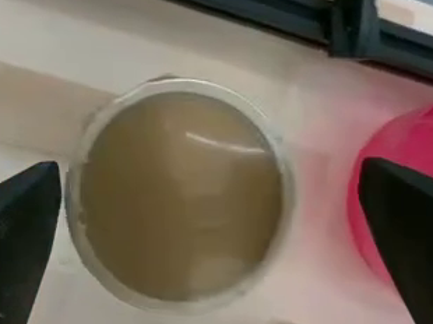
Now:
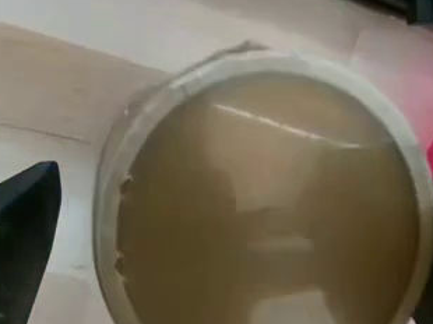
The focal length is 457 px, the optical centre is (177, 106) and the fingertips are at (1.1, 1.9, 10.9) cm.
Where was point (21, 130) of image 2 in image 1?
[20, 148]
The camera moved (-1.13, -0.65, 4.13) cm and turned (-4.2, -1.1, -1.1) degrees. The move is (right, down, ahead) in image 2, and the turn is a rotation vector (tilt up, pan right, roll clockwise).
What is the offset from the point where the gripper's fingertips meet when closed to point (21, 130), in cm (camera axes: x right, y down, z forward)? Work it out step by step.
Same point in image 1: (20, 148)
Lens distortion: small
Without the rotation = (20, 148) rotated by (4.2, 1.1, 1.1) degrees = (30, 111)
Disparity in y = 111 - 130 = -19 px
Pixels from centre = 111 - 106 = 5 px
Depth = (focal length · move down - pixels from centre · move ahead) / disparity = (457 · (-0.65) - 5 · 4.13) / (-19) = (-297.05 - 20.65) / (-19) = -317.7 / (-19) = 16.7 cm
Right of the camera = (x - centre x) · depth / focal length = (21 - 177) · 16.7 / 457 = -5.7 cm
Down from the camera = (y - centre y) · depth / focal length = (130 - 106) · 16.7 / 457 = 0.9 cm
From the fingertips = (right, down, depth) - fingertips = (-5.7, 0.9, 16.7) - (1.1, 1.9, 10.9) = (-6.8, -1.0, 5.8) cm
Between the fingers? no
